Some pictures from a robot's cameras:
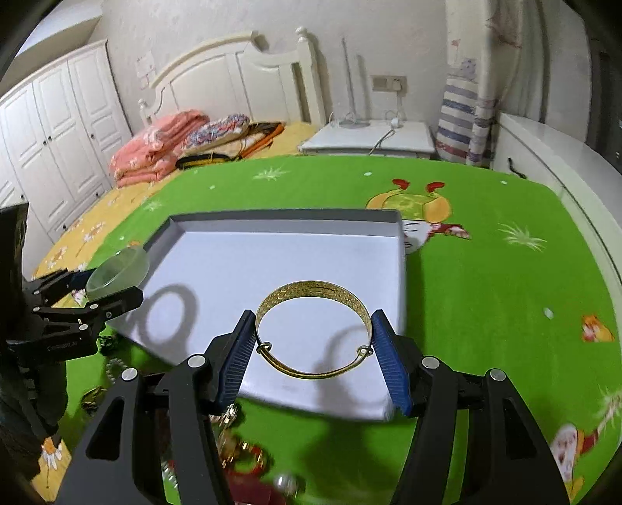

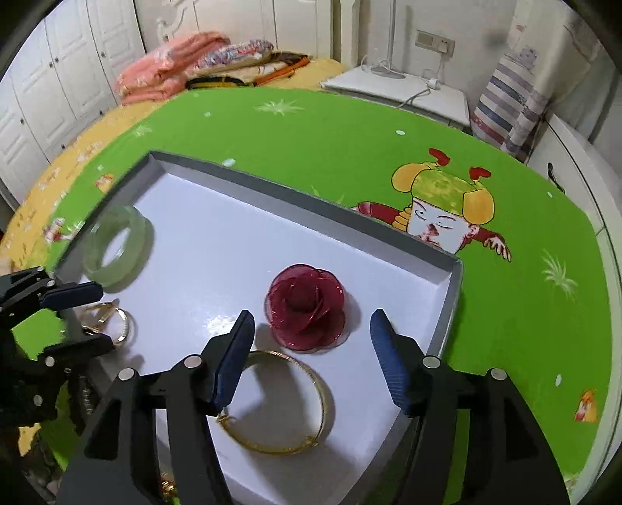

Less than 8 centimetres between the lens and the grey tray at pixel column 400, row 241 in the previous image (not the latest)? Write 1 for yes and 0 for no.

0

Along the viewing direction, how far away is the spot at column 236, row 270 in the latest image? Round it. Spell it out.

fifteen centimetres

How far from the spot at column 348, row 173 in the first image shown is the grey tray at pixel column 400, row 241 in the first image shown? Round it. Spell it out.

eighteen centimetres

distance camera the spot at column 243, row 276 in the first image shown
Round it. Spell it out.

twenty-two centimetres

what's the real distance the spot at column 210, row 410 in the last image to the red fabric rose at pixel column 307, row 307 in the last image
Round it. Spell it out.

seven centimetres

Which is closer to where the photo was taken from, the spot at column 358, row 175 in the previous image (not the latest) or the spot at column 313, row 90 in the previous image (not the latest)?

the spot at column 358, row 175 in the previous image (not the latest)

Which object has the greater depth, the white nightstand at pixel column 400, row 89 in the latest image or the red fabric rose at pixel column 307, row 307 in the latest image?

the white nightstand

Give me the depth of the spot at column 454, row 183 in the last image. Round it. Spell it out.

nineteen centimetres

